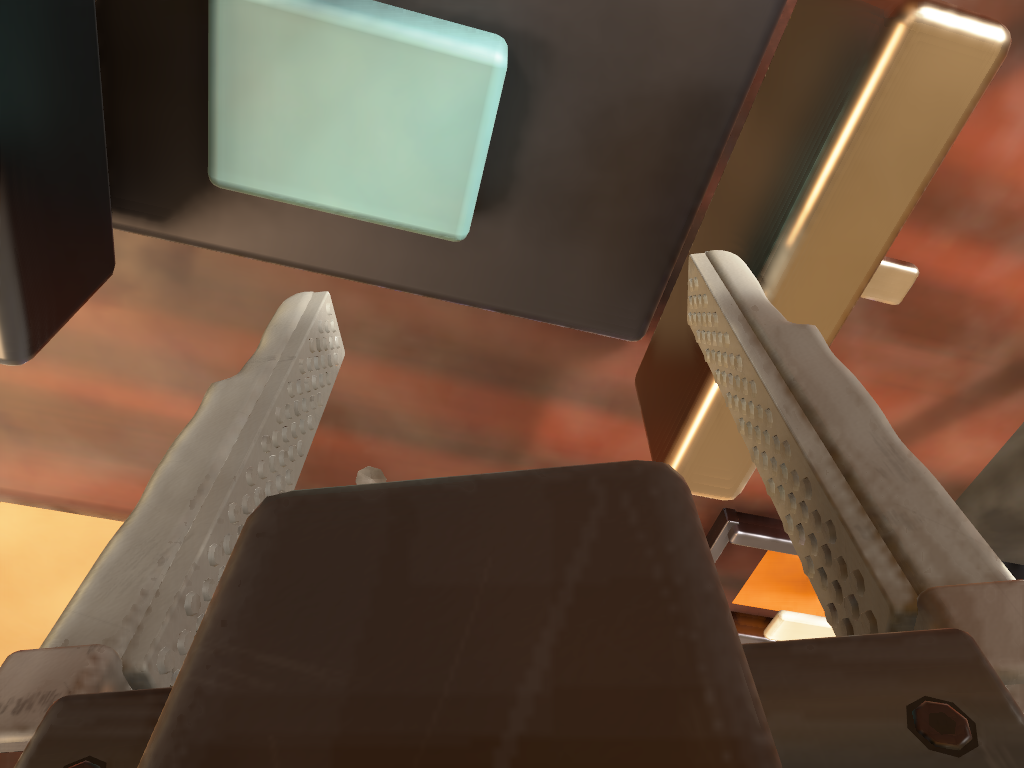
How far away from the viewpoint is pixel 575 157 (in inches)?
8.59

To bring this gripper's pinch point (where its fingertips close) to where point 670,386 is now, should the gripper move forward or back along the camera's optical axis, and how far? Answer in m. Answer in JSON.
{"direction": "forward", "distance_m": 0.041}

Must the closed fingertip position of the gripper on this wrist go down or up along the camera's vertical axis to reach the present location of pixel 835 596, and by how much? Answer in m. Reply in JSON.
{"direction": "down", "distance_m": 0.045}

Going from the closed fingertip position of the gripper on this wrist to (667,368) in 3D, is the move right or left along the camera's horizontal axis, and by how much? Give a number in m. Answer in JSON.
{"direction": "right", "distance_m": 0.046}

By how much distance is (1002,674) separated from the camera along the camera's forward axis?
0.067m

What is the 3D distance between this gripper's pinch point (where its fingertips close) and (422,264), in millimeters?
80

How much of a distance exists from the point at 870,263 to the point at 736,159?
0.050 meters

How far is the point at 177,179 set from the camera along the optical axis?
0.223 meters

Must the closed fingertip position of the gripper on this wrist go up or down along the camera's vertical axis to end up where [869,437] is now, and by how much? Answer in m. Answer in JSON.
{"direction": "down", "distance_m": 0.025}

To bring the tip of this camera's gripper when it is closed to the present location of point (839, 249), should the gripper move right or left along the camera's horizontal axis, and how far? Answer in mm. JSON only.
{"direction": "right", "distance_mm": 73}

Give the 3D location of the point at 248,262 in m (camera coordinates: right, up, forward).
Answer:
(-0.089, 0.041, 0.246)

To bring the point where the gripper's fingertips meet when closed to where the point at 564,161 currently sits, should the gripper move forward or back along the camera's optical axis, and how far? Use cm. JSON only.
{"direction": "forward", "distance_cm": 5.1}

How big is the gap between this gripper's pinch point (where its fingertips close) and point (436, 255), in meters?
0.078

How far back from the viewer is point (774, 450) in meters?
0.110

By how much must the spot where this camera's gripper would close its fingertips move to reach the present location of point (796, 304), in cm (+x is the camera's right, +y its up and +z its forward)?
(6.6, 0.0, 0.1)

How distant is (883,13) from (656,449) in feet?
0.388

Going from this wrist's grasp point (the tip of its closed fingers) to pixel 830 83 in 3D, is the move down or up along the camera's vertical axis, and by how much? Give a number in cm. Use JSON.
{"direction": "up", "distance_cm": 4.5}

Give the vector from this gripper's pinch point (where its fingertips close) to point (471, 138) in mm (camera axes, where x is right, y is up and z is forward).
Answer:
(-11, 48, 27)

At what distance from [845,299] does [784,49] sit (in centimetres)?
6.4

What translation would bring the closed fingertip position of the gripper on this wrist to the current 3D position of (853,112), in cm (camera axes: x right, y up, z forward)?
(6.8, 3.6, -2.3)
